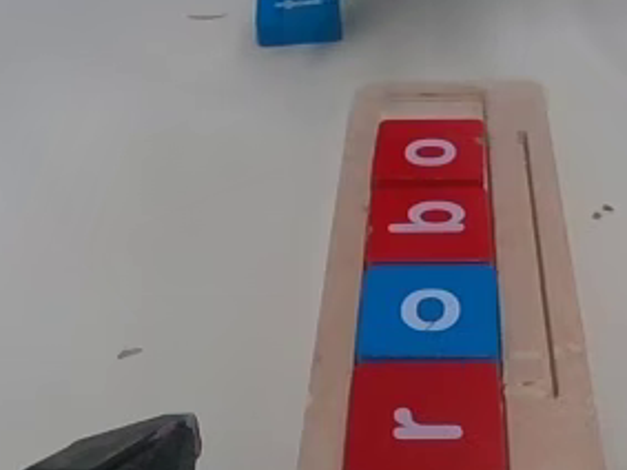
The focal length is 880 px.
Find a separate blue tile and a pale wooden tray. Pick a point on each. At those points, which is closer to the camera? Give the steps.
Separate blue tile: pixel (295, 14), depth ≈ 31.2 cm
Pale wooden tray: pixel (568, 457), depth ≈ 17.6 cm
Depths: 17.6 < 31.2
Closer to the camera: pale wooden tray
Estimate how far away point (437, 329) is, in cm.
19.4
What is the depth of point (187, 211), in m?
0.248
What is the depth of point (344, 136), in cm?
27.3
